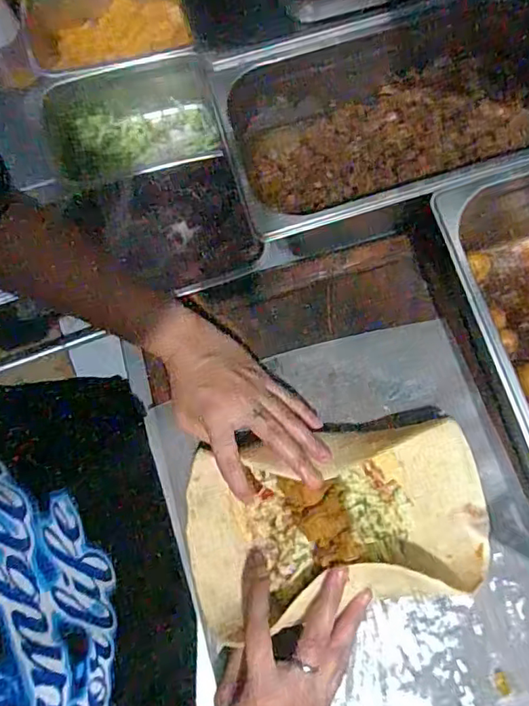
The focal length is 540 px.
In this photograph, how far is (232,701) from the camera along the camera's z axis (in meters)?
0.418

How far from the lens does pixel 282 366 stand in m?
0.517

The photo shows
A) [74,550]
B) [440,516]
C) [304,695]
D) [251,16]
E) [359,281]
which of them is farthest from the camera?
[251,16]

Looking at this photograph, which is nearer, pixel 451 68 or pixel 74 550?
pixel 74 550

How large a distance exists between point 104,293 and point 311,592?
0.315m

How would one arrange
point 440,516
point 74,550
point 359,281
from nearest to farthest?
point 74,550, point 440,516, point 359,281

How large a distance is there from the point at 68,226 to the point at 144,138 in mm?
166

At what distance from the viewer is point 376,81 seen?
1.699 feet

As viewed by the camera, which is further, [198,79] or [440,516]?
[198,79]

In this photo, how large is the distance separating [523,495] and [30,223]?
50.4 centimetres

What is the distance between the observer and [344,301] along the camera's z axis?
1.741 feet

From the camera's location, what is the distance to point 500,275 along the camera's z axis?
54.8 cm

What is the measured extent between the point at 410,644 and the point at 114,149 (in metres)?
0.562

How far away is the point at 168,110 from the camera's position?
1.989 feet

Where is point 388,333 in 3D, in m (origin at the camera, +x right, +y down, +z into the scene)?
(0.121, -0.020, 0.521)

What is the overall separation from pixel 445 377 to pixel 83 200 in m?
0.382

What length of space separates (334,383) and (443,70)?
327 mm

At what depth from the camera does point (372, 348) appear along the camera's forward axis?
0.518 m

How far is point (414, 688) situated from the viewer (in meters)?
0.462

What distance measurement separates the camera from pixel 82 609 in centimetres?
32.2

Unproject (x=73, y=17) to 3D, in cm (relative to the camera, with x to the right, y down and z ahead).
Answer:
(-21.7, -38.1, 59.2)

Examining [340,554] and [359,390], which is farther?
[359,390]

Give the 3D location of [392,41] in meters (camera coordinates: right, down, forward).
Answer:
(0.120, -0.294, 0.475)
